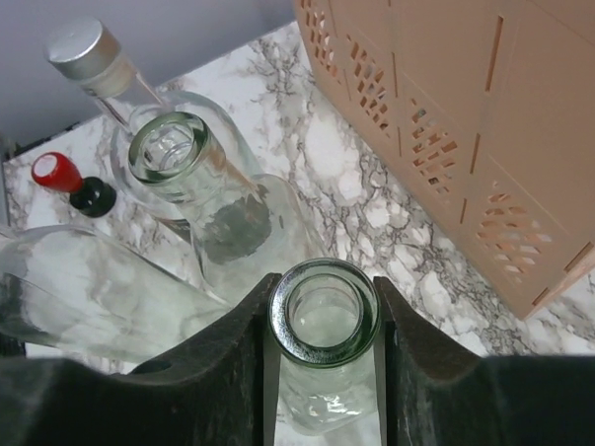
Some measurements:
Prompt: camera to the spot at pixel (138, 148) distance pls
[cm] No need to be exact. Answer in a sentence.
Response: Along the camera's viewing axis, the spot at pixel (138, 148) is 15cm out.

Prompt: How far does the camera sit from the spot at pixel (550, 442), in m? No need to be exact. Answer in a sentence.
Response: Relative to the camera, the spot at pixel (550, 442) sits at a depth of 0.03m.

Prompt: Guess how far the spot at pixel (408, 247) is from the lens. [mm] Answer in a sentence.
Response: The spot at pixel (408, 247) lies at roughly 378mm from the camera.

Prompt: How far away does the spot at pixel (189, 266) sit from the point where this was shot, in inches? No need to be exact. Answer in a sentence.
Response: Measured from the camera, the spot at pixel (189, 266) is 17in away.

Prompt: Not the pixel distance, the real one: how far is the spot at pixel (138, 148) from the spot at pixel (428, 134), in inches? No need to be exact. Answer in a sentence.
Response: Taking depth into account, the spot at pixel (138, 148) and the spot at pixel (428, 134) are 8in apart.

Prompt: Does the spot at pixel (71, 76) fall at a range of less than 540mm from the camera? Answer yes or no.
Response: yes

